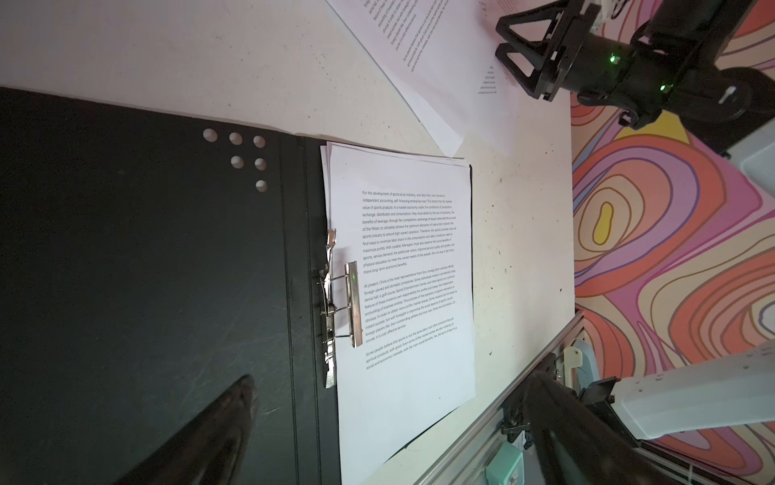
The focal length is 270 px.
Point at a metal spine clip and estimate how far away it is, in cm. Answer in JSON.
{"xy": [351, 268], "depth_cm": 23.1}
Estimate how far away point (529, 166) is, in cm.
47.8
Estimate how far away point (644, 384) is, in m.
0.376
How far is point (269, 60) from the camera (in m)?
0.206
